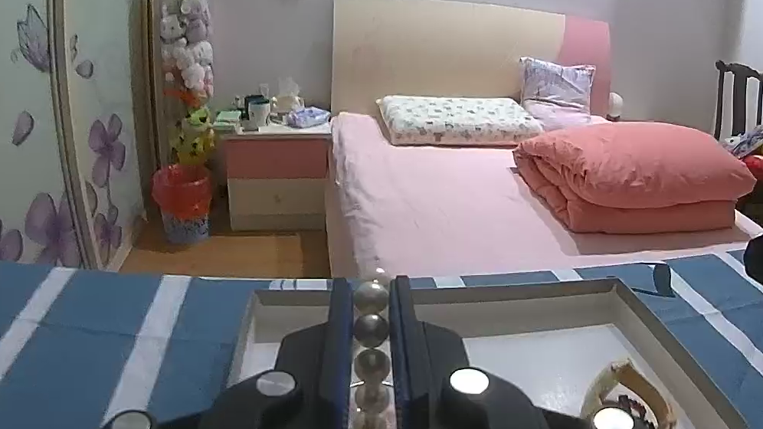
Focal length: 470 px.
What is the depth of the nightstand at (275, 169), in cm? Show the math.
True size ≈ 46.5 cm
Edges: (275, 124), (276, 229)
Size in the image = √((276 - 275)² + (229 - 124)²) = 105 px
Distance from the camera = focal length × true size / size in the image = 470 × 46.5 / 105 = 208.1 cm
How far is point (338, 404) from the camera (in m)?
0.077
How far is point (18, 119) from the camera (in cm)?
101.5
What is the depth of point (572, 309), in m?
0.380
